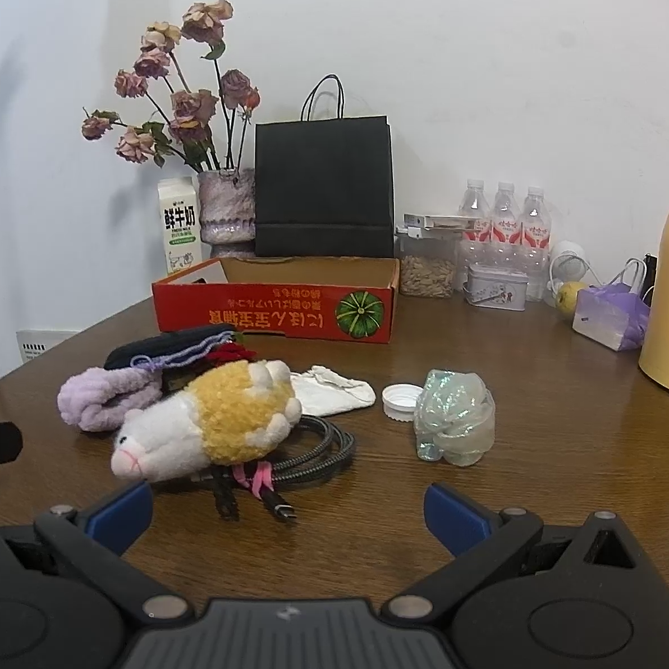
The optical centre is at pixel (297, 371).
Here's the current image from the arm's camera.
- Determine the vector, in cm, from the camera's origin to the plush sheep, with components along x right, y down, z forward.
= (-2.8, 1.2, 23.3)
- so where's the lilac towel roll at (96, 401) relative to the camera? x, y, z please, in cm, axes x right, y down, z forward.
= (-15.8, 1.2, 31.6)
